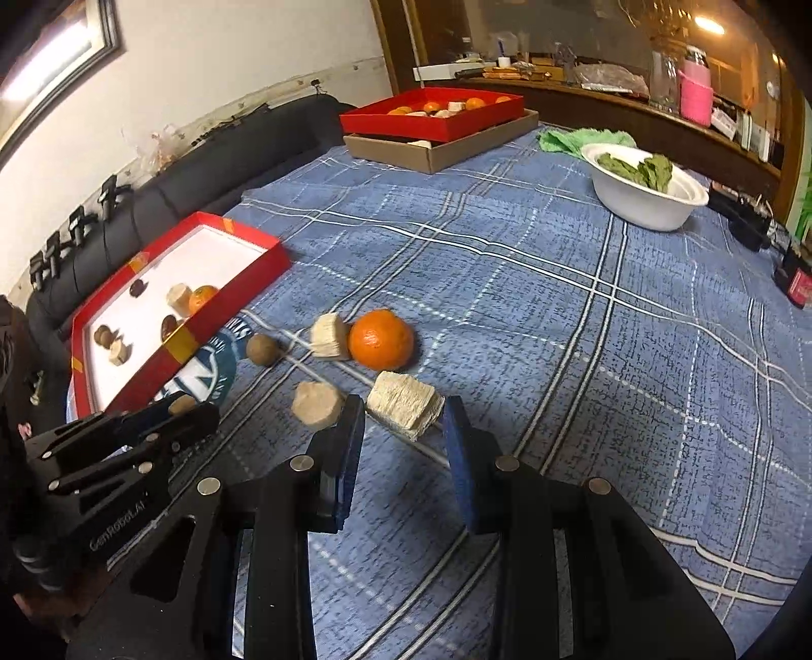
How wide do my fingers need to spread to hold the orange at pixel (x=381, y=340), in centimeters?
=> 3.4cm.
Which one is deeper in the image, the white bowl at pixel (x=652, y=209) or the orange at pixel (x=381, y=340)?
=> The white bowl.
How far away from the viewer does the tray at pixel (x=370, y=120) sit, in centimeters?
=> 40.9cm.
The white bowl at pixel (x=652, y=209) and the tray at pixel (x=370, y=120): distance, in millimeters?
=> 413mm.
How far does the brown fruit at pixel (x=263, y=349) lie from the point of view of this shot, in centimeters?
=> 18.8cm.
